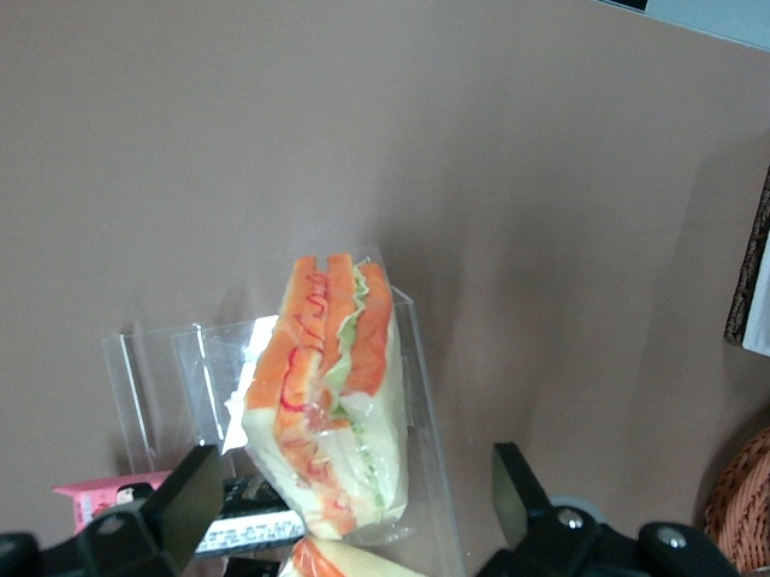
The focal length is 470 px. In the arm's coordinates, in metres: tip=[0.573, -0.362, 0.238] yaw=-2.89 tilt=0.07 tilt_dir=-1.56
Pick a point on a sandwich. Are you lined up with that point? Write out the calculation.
Sandwich: at (324, 386)
Going straight down, the gripper lands at: (362, 437)
Error right in the image ≈ -0.013 m
Error up in the image ≈ 0.019 m
Image right, in the arm's axes = (cos(yaw), sin(yaw)) = (cos(-2.89), sin(-2.89)) = (-0.969, -0.249)
Image up, in the arm's axes = (-sin(yaw), cos(yaw)) = (0.249, -0.969)
Move = error right × image right + error up × image up = -0.013 × (-0.969, -0.249) + 0.019 × (0.249, -0.969) = (0.017, -0.015) m
New position = tip + move = (0.573, -0.362) + (0.017, -0.015) = (0.590, -0.377) m
Distance to move = √(0.017² + (-0.015)²) = 0.023 m
Lined up (within 0.02 m)? 0.023 ≥ 0.02, so no
